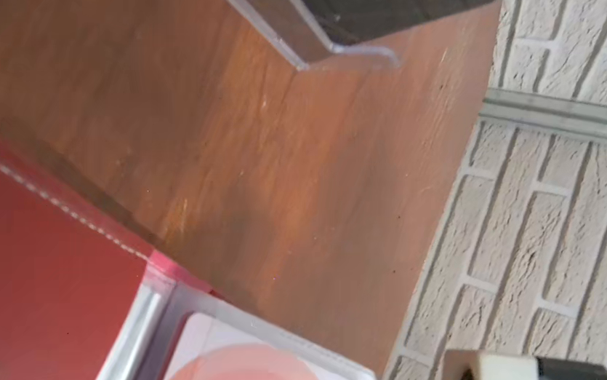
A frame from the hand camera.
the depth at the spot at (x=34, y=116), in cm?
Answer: 7.6 cm
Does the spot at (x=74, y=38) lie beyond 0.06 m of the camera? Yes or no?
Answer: yes
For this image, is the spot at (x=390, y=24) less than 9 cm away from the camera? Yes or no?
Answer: no
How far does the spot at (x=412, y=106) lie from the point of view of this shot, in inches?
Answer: 13.5 in
